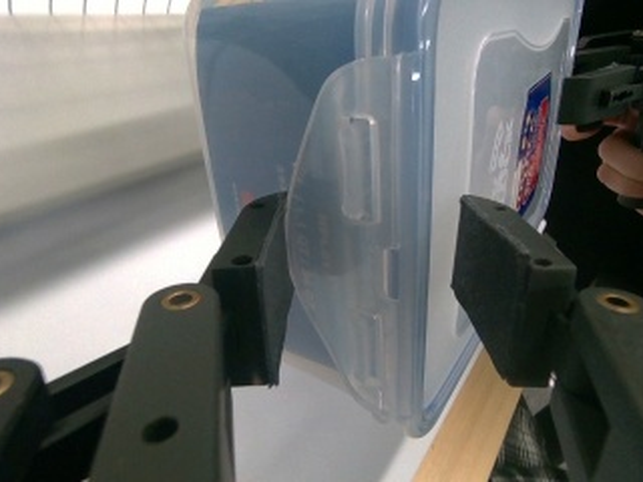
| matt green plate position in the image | Not found. |
| camera range to point (384, 65) | 9.9 centimeters. |
| depth gap point (495, 438) vs point (481, 318) | 20.9 centimeters. |
| container (x, y) | (362, 181) |
